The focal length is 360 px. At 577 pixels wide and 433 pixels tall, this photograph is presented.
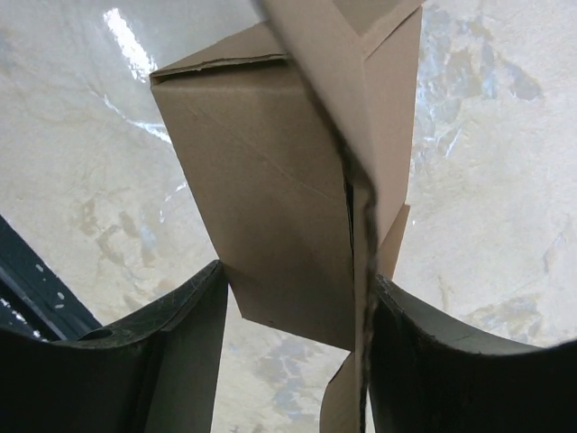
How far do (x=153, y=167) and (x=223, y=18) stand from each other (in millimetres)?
96

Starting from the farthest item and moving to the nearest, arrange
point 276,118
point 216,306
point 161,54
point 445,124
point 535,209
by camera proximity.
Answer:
point 535,209 → point 445,124 → point 161,54 → point 216,306 → point 276,118

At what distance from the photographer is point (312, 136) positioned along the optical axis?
0.283 ft

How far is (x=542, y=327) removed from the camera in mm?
284

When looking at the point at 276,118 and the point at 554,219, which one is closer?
the point at 276,118

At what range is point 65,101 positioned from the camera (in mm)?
204

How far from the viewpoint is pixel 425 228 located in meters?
0.246

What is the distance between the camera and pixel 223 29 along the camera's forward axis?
195 millimetres

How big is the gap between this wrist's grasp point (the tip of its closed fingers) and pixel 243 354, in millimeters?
158

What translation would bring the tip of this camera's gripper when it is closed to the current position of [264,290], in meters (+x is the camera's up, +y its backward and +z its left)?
(-0.008, 0.016, 0.010)

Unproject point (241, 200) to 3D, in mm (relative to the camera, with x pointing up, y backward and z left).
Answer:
(7, -109, 17)

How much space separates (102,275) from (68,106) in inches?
4.43

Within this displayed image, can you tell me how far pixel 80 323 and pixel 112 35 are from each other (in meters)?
0.199

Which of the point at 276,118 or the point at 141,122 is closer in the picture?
the point at 276,118

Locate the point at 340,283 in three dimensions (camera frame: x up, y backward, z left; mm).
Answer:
(-20, -116, -15)

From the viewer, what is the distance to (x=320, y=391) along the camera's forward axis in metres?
0.295

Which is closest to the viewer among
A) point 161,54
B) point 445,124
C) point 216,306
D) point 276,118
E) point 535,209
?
point 276,118

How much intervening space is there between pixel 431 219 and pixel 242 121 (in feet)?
0.619

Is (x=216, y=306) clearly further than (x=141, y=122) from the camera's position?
No

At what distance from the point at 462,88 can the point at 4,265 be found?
0.320m

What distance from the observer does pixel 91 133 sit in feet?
0.693

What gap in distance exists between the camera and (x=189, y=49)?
0.198 metres

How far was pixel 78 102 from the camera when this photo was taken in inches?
8.06

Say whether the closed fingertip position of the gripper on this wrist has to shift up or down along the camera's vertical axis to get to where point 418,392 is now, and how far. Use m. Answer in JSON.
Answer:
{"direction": "down", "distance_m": 0.017}

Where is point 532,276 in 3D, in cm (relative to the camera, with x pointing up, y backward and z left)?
(-4.1, -26.5, -17.9)

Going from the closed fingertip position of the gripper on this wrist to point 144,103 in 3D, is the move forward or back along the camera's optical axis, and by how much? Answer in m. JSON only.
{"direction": "forward", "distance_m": 0.058}

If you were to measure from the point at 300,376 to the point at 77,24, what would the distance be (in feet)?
0.923
